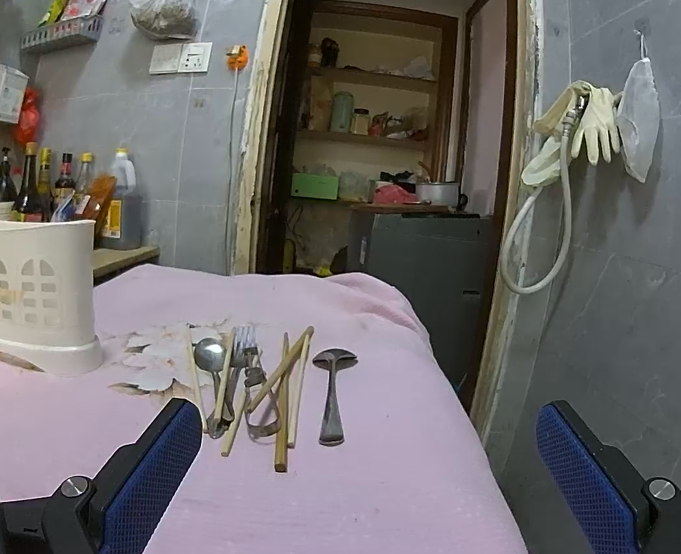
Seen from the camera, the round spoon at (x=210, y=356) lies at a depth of 36.3 cm.
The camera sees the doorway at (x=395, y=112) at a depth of 222.6 cm.
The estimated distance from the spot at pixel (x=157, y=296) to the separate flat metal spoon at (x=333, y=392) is 34.3 cm.
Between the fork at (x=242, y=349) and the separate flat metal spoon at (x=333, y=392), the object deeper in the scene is the fork.
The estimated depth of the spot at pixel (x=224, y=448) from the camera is 23.4 cm.
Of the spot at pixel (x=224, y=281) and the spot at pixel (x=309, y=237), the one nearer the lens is the spot at pixel (x=224, y=281).
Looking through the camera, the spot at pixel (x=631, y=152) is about 59.2 cm away.
